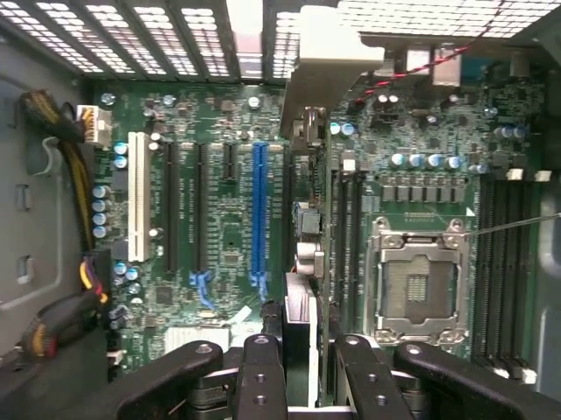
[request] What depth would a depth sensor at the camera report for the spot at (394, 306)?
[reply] 9.8 inches
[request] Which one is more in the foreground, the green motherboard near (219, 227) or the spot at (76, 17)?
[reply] the spot at (76, 17)
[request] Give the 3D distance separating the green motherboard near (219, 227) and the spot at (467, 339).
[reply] 7.9 inches
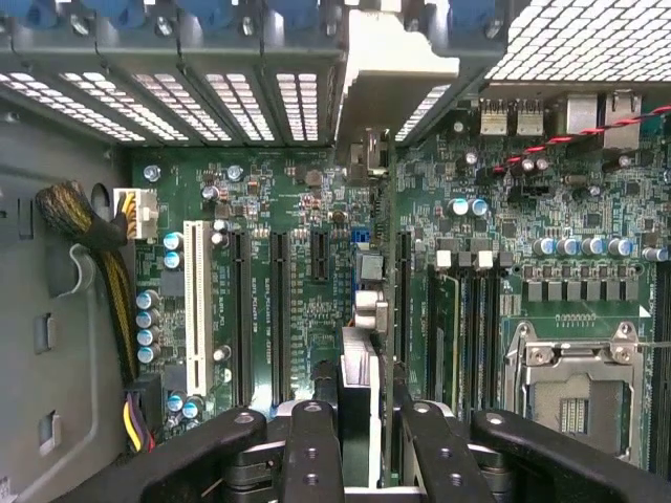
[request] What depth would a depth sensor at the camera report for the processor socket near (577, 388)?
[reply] 8.5 inches
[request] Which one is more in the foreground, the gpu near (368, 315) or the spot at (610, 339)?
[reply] the gpu near (368, 315)
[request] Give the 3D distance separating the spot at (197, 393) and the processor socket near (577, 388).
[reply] 7.8 inches
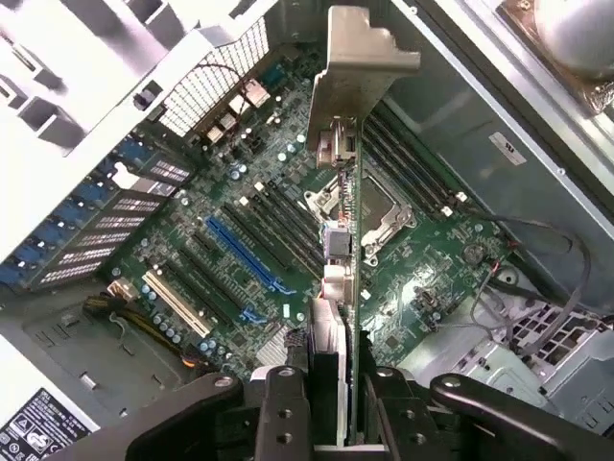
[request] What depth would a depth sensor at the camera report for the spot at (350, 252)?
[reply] 5.3 inches
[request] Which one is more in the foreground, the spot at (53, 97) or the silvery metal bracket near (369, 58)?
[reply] the silvery metal bracket near (369, 58)
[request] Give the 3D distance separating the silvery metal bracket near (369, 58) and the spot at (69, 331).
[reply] 11.9 inches
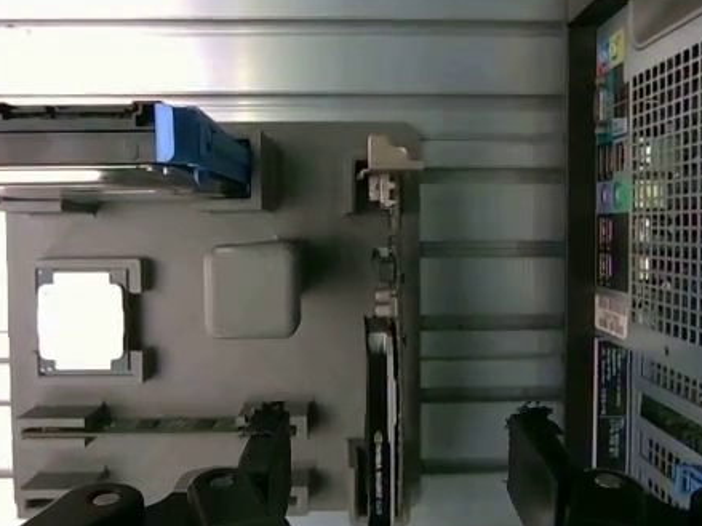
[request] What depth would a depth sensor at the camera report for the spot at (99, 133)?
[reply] 7.2 inches
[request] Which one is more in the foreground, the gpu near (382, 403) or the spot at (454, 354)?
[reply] the gpu near (382, 403)
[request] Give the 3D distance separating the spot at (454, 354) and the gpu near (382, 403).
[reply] 3.6 inches
